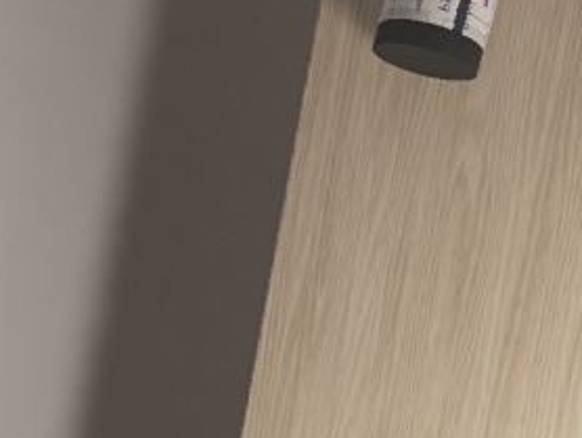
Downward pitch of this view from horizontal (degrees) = 76
